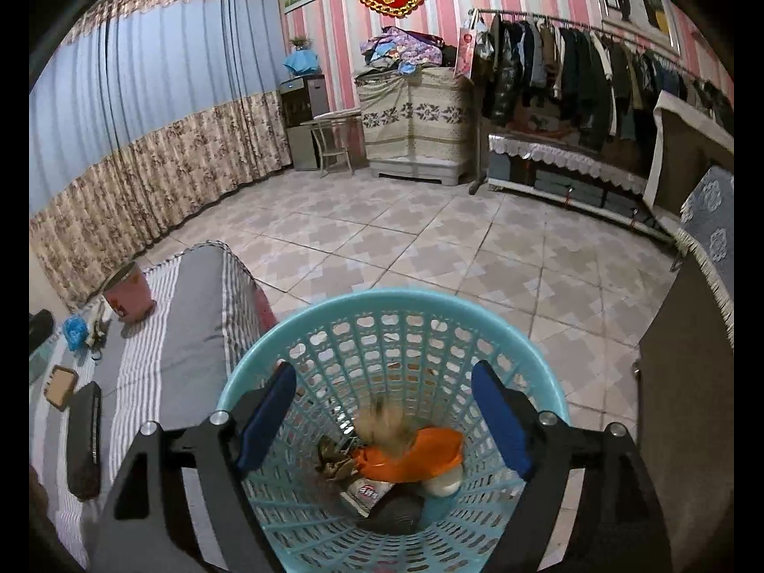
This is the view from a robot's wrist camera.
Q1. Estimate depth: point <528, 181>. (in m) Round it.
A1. 1.6

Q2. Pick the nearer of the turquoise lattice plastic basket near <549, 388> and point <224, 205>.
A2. turquoise lattice plastic basket near <549, 388>

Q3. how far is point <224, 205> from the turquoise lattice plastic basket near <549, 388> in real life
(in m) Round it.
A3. 2.7

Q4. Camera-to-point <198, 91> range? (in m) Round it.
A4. 1.5

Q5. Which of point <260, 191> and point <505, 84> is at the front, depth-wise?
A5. point <505, 84>

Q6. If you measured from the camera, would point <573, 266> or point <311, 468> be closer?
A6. point <311, 468>

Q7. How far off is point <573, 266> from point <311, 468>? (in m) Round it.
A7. 1.3

